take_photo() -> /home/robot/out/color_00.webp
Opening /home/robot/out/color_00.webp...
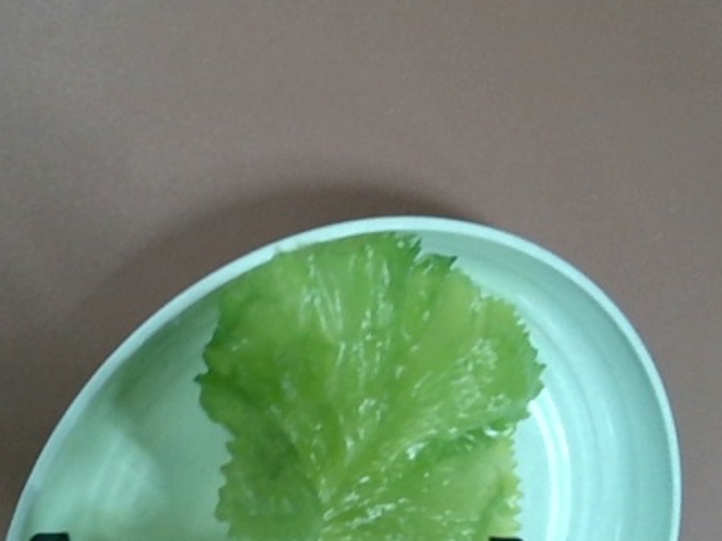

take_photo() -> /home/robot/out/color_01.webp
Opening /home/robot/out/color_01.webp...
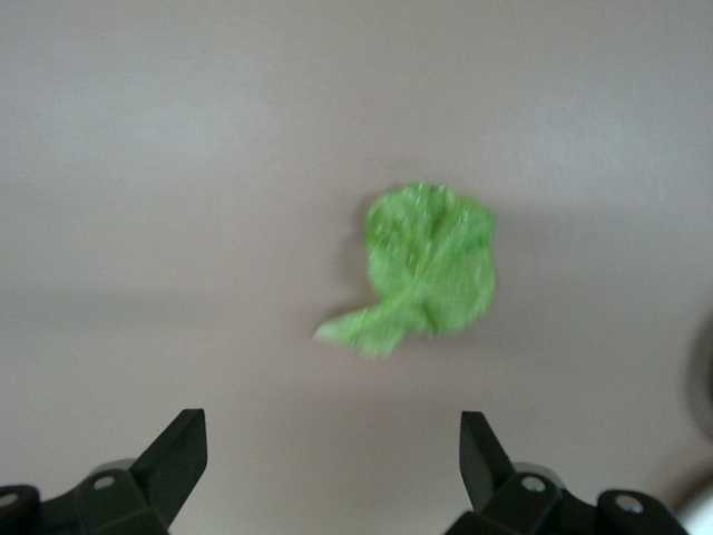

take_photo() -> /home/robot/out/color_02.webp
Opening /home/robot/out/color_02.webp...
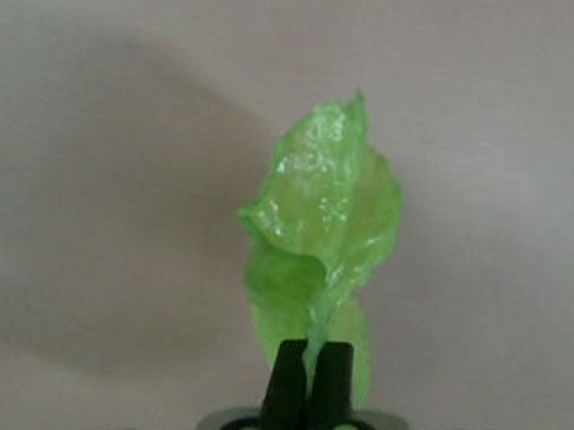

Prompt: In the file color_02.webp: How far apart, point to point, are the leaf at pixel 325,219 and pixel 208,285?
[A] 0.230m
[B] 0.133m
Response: [B]

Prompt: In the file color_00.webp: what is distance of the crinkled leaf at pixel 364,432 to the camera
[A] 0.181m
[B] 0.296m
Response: [A]

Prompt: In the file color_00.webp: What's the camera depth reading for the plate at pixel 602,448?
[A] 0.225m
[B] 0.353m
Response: [A]

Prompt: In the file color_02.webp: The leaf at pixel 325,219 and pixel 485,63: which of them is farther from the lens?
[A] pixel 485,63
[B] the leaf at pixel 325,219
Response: [A]

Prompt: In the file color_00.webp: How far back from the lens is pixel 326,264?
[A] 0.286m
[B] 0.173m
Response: [B]

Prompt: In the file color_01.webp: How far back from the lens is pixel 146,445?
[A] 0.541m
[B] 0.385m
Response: [B]

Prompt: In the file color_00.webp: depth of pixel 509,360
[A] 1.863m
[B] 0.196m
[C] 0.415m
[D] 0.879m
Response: [B]

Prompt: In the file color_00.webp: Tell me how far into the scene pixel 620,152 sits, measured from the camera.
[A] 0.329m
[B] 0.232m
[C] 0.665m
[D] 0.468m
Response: [B]

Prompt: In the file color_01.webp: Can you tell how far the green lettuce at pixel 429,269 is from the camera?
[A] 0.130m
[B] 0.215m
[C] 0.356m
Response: [C]

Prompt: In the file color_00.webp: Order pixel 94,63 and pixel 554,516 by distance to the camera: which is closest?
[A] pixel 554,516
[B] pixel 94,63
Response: [B]

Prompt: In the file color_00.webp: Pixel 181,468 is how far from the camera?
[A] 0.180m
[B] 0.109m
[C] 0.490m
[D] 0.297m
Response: [A]

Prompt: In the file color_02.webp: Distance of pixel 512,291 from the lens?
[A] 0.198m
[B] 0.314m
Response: [B]

